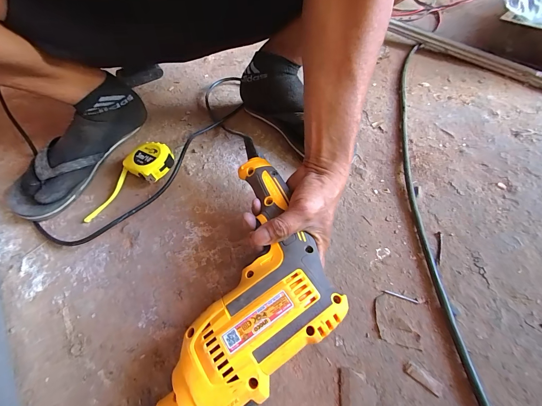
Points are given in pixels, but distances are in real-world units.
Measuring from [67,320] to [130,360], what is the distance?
97 millimetres

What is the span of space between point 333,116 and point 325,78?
0.126 feet

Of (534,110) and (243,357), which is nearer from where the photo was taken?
(243,357)

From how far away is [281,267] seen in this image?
24.7 centimetres

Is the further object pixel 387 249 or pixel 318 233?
pixel 387 249

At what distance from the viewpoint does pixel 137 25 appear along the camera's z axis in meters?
0.52

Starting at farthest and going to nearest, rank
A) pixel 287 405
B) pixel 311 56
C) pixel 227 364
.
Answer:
pixel 311 56
pixel 287 405
pixel 227 364

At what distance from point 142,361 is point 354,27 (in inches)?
15.49

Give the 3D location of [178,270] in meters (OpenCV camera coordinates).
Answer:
(-0.116, 0.084, 0.325)

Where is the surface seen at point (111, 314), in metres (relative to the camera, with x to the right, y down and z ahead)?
(-0.184, 0.128, 0.299)

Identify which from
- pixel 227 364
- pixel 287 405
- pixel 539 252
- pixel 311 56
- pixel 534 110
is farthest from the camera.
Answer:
pixel 534 110

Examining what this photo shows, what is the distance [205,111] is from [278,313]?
42.4 centimetres

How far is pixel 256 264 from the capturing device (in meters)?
0.26

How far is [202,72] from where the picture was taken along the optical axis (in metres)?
0.61

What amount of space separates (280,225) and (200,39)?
468mm

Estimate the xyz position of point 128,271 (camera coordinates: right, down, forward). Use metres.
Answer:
(-0.180, 0.086, 0.327)

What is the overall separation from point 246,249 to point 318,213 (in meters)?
0.12

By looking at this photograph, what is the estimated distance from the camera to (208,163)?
425mm

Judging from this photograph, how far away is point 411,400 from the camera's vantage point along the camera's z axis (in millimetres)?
243

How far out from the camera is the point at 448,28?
711 mm

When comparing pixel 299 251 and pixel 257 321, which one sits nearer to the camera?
pixel 257 321

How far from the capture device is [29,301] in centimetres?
31.4

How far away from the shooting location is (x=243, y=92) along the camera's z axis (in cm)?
48.1
